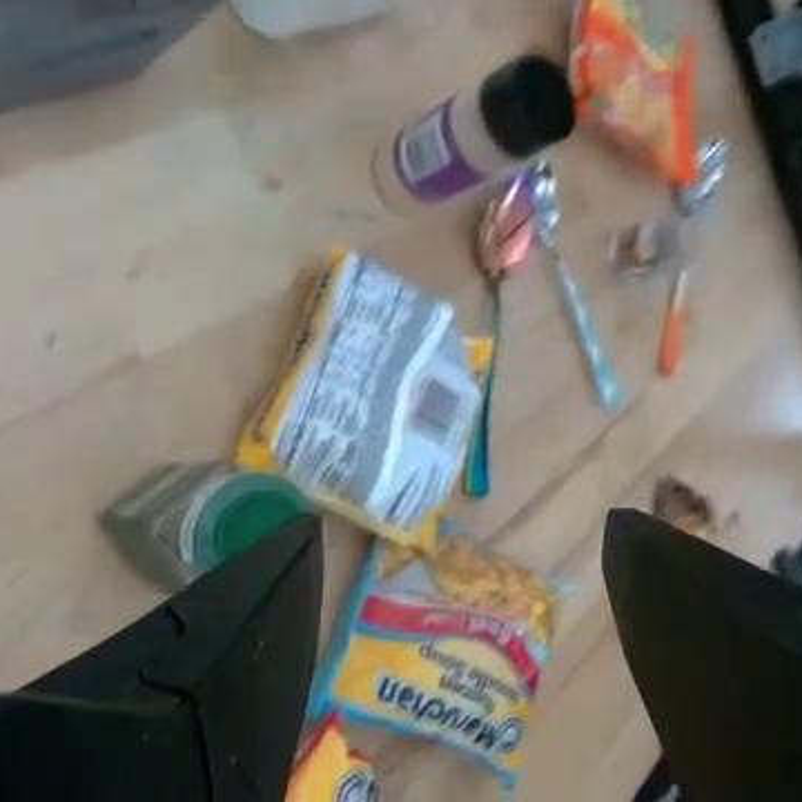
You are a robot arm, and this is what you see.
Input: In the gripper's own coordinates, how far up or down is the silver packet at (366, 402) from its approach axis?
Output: 6.0 centimeters down.
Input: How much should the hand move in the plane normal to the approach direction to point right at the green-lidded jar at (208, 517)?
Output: 6.9 centimeters left, 5.6 centimeters down.
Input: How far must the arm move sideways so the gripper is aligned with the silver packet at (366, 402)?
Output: 2.3 centimeters left.
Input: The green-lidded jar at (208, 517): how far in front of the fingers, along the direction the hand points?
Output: About 10.7 centimeters.
